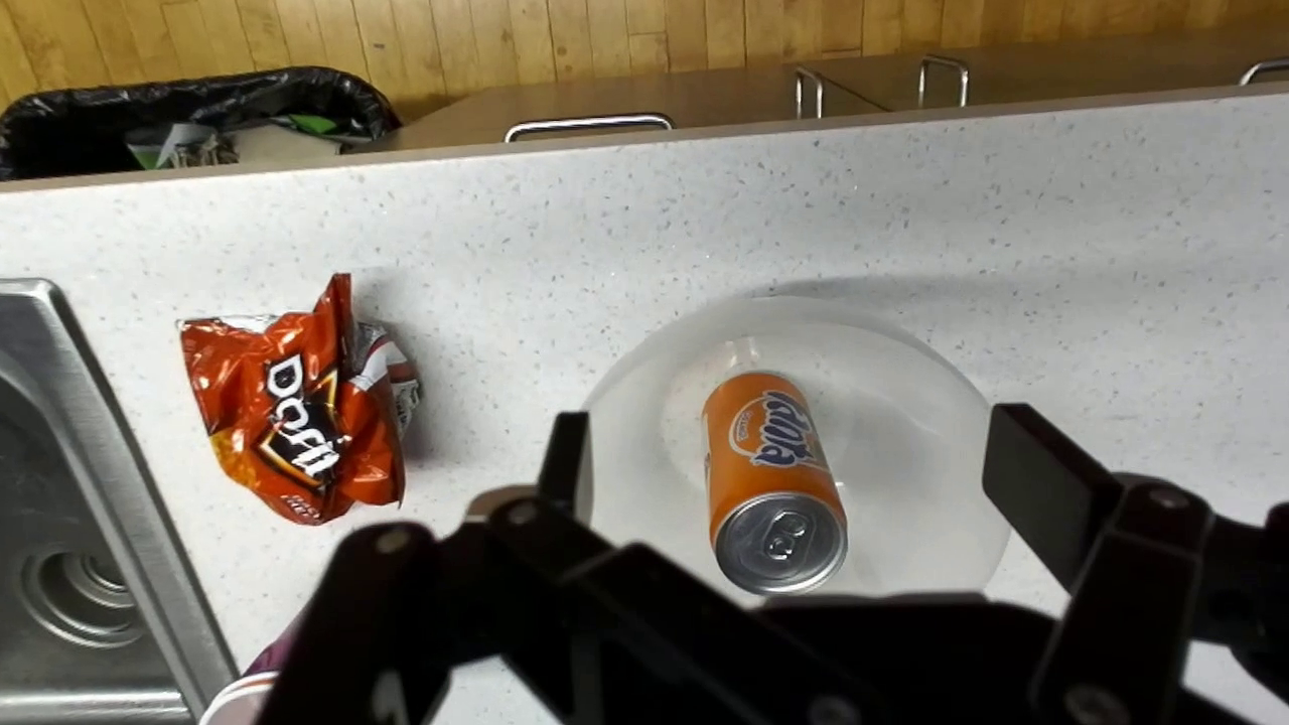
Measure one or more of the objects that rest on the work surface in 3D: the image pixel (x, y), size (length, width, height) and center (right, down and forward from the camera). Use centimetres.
1. crumpled Doritos bag: [309, 413]; [10.8, 10.3, 6.7]; [-16.5, 2.1, 36.2] cm

